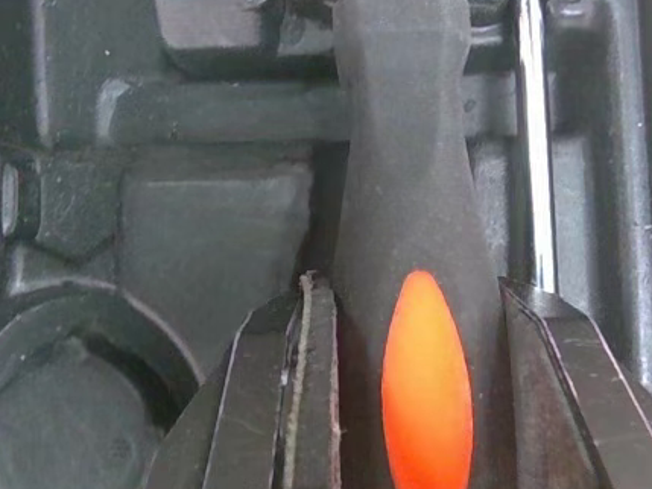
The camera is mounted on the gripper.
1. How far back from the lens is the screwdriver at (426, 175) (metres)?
About 0.083 m.
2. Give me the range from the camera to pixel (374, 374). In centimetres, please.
It's roughly 7.9 cm from the lens.
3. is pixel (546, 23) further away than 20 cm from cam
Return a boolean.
False
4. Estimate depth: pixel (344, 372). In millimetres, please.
Depth: 83 mm.
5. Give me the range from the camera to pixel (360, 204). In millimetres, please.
The depth is 86 mm.
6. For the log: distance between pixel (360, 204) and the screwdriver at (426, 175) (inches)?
It comes to 0.4 in.
